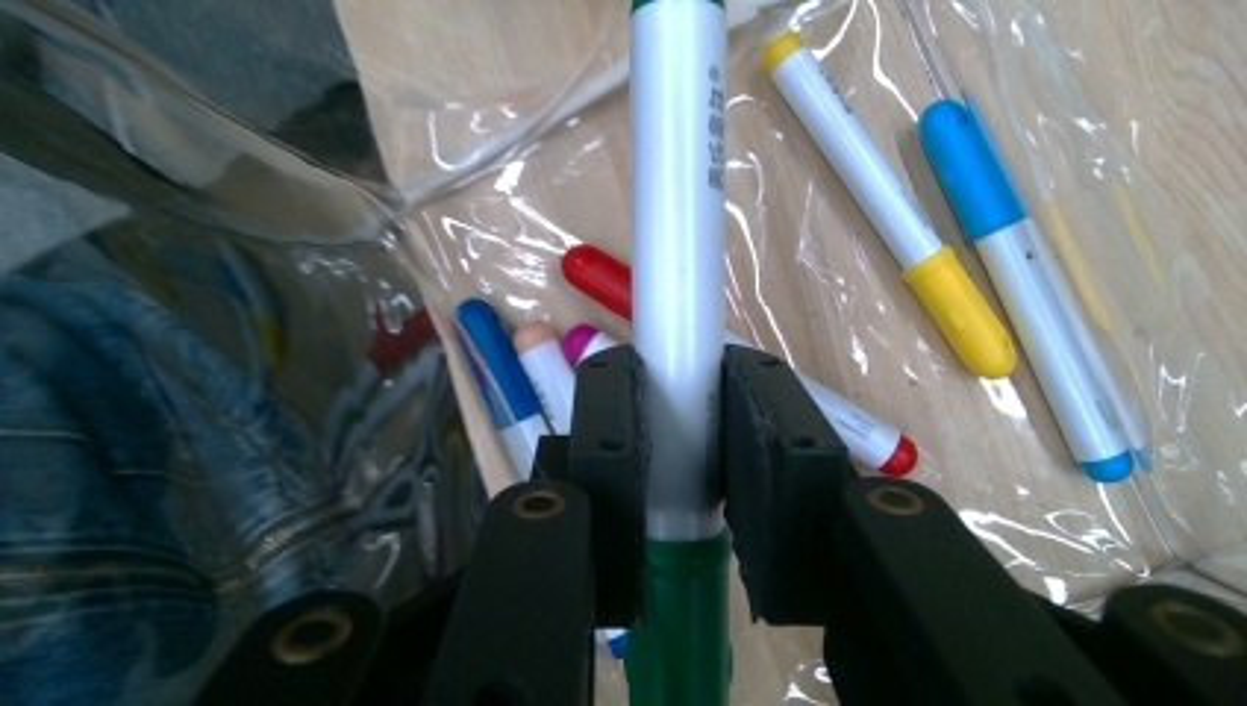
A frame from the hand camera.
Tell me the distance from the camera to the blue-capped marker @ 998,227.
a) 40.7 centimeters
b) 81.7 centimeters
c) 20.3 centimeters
c
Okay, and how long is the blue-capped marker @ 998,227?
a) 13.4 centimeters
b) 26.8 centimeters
a
